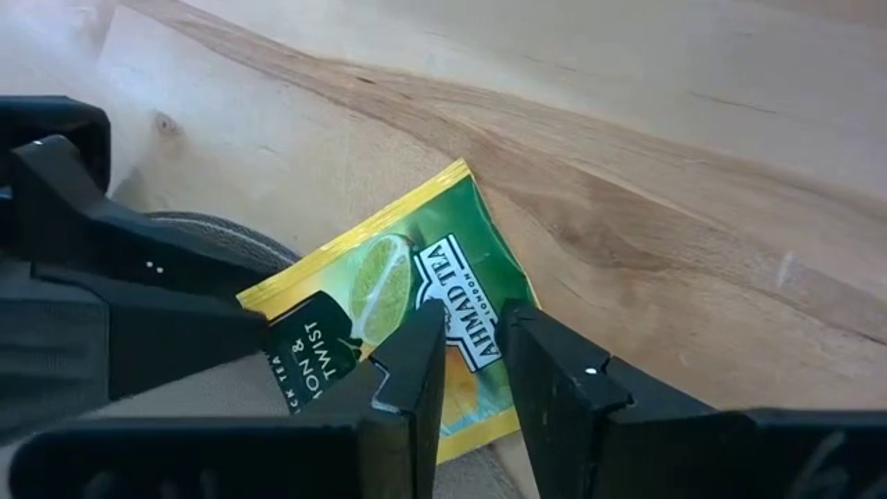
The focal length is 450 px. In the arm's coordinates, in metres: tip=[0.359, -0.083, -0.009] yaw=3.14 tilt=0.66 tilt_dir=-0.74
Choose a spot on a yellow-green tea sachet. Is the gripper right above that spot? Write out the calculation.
Yellow-green tea sachet: pixel (395, 300)
Where the gripper would land: (484, 325)
Error right in the image ~ -0.019 m
Error up in the image ~ 0.006 m
Image right, in the arm's axes = (cos(yaw), sin(yaw)) = (cos(3.14), sin(3.14)) = (-1.000, 0.002)
Image up, in the arm's axes = (-sin(yaw), cos(yaw)) = (-0.002, -1.000)
Move = error right * image right + error up * image up = -0.019 * (-1.000, 0.002) + 0.006 * (-0.002, -1.000) = (0.019, -0.006) m
New position = tip + move = (0.359, -0.083) + (0.019, -0.006) = (0.378, -0.089) m
Distance to move = sqrt(0.019**2 + (-0.006)**2) = 0.01992 m
Lined up (within 0.02 m)? 0.01992 < 0.02, so yes
